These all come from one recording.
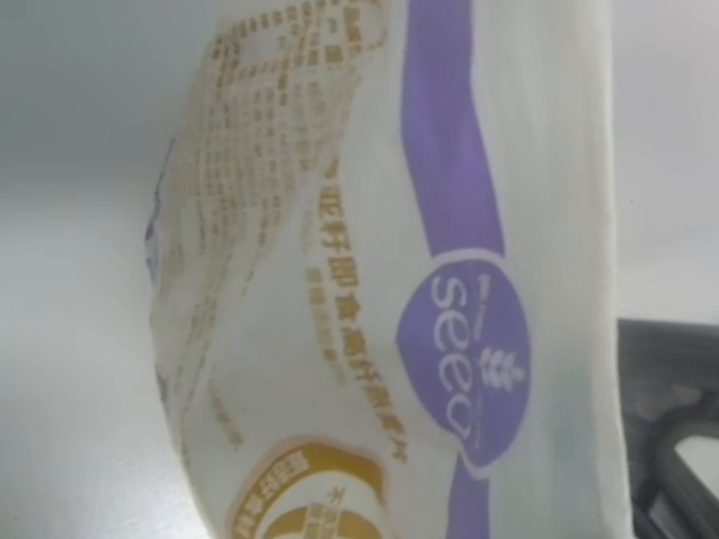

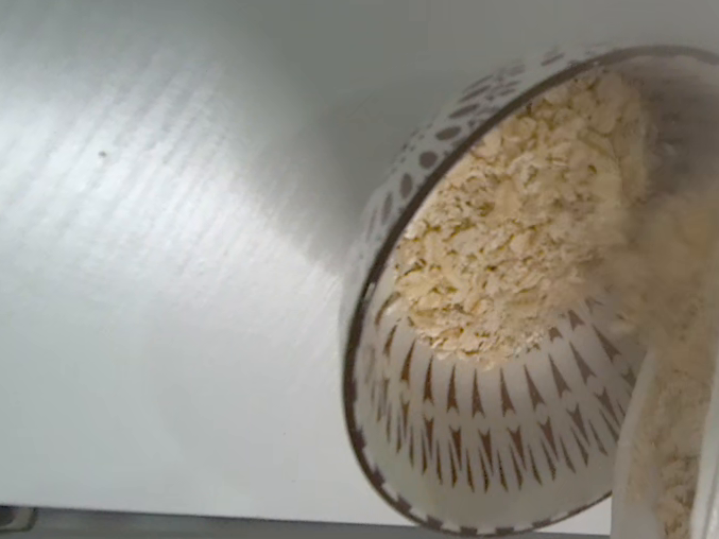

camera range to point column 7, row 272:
17 centimetres
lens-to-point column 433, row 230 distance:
17 centimetres
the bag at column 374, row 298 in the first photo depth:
12 centimetres
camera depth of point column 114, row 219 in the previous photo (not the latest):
27 centimetres
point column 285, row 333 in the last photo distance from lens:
20 centimetres
